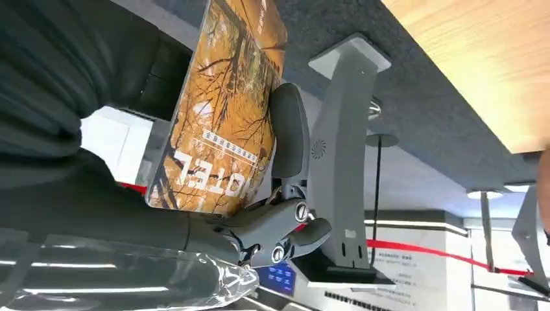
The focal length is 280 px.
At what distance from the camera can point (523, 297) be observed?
433.0cm

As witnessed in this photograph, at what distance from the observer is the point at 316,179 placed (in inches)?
49.03

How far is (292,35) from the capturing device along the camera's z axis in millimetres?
1306

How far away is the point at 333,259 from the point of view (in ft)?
3.424

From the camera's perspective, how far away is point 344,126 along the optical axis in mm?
1233

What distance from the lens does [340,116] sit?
122.9 cm

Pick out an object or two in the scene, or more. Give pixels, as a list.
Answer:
- card [223,110]
